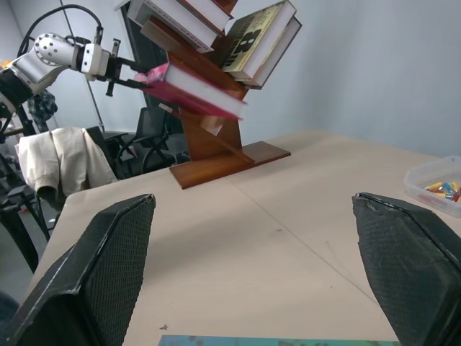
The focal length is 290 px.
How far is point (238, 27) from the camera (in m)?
0.69
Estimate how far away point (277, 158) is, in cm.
72.4
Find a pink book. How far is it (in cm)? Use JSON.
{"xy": [168, 82], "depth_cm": 45.8}
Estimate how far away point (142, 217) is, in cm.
9.1
